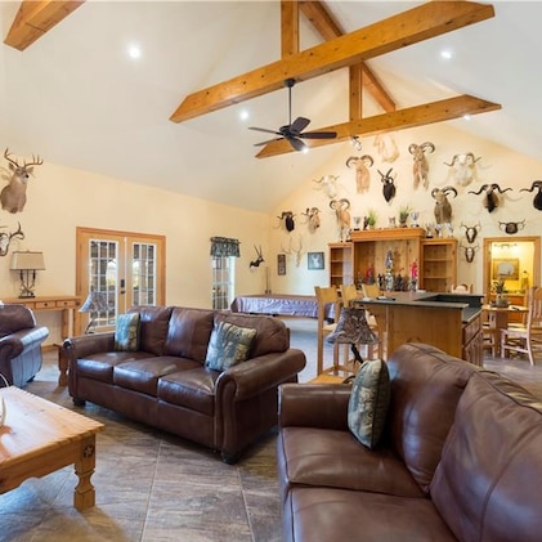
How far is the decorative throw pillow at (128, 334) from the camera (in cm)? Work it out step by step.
Edges: (127, 312), (126, 351)
Physical size ≈ 38.9 cm
Apparent size = √((127 - 126)² + (351 - 312)²) = 39 px
Focal length ≈ 370 px
Distance = focal length × physical size / apparent size = 370 × 38.9 / 39 = 369.1 cm
